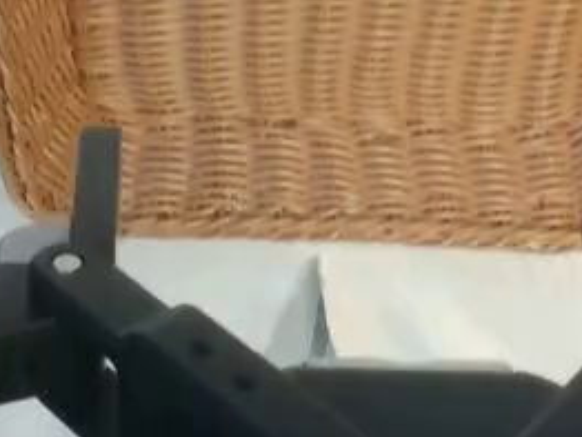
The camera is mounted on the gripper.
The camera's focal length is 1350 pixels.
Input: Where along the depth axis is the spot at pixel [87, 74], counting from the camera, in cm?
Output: 62 centimeters
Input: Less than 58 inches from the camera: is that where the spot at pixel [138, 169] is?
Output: yep
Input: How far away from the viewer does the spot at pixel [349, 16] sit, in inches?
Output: 24 inches
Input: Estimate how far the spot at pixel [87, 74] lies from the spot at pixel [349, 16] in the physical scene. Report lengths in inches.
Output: 5 inches
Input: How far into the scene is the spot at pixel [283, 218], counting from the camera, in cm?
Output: 63 centimeters
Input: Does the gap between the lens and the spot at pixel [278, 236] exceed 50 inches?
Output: nope
